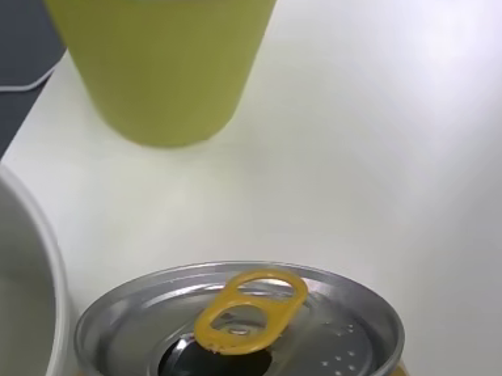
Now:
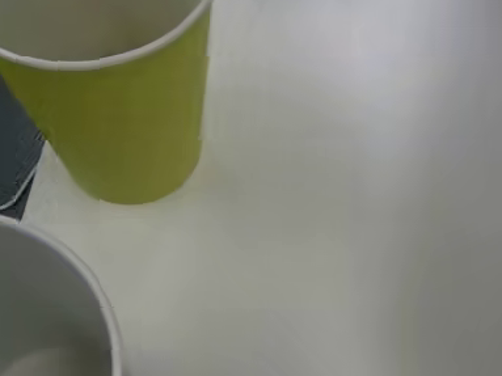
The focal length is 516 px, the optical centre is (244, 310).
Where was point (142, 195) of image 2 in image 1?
[161, 139]
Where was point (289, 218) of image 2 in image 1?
[313, 208]
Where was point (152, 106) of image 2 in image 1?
[197, 50]
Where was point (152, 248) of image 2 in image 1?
[158, 200]
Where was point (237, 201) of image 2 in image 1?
[263, 173]
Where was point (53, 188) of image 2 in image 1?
[66, 101]
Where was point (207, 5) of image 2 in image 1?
out of view
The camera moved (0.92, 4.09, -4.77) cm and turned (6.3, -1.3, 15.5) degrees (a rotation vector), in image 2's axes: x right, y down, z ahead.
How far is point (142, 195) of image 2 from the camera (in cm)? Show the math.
In image 1: (161, 139)
Lens distortion: small
Without the rotation = (161, 139) rotated by (-6.3, 1.3, -15.5) degrees = (141, 226)
Disparity in y = 226 - 195 = 31 px
Pixels from centre = 226 - 310 = -84 px
Depth = (focal length * move down - pixels from centre * move ahead) / disparity = (516 * 4.09 - (-84) * (-4.77)) / 31 = (2110.44 - 400.68) / 31 = 1709.76 / 31 = 55.2 cm
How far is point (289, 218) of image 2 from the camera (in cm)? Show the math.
In image 1: (313, 208)
Lens distortion: small
Without the rotation = (313, 208) rotated by (-6.3, 1.3, -15.5) degrees = (302, 249)
Disparity in y = 249 - 218 = 31 px
Pixels from centre = 249 - 310 = -61 px
Depth = (focal length * move down - pixels from centre * move ahead) / disparity = (516 * 4.09 - (-61) * (-4.77)) / 31 = (2110.44 - 290.97) / 31 = 1819.47 / 31 = 58.7 cm
